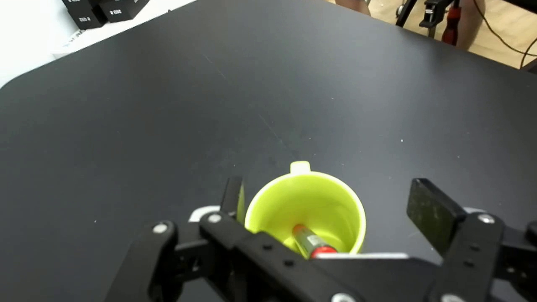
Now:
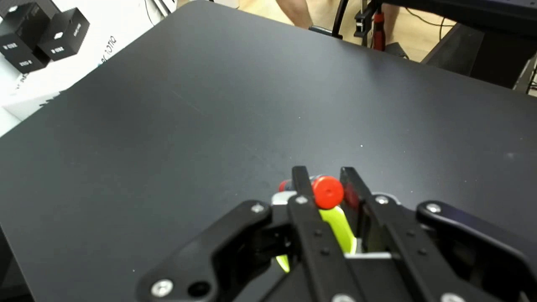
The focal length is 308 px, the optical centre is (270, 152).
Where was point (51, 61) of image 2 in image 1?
[108, 22]
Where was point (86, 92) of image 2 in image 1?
[121, 43]
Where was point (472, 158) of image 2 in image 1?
out of view
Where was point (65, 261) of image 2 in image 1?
[33, 196]
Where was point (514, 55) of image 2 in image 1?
out of view
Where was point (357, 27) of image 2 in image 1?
[426, 15]
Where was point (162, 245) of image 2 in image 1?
[135, 203]
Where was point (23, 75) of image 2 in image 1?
[80, 31]
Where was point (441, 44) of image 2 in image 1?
[522, 73]
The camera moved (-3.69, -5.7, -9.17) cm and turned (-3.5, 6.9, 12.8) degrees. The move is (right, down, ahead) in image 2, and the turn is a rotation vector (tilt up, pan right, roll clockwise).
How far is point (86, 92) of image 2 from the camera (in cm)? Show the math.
Match in image 1: (121, 43)
Lens distortion: small
Without the rotation = (121, 43) rotated by (3.5, -6.9, -12.8) degrees = (43, 56)
Parallax in x = 43 - 86 = -43 px
Pixels from centre = 43 - 270 = -227 px
Depth = (focal length · move right - pixels from centre · move ahead) / parallax = (308 · (-3.69) - (-227) · (-9.17)) / (-43) = (-1136.52 - 2081.59) / (-43) = -3218.11 / (-43) = 74.8 cm
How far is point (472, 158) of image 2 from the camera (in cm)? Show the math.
Match in image 1: out of view, so can't triangulate
Depth ≈ 42.6 cm
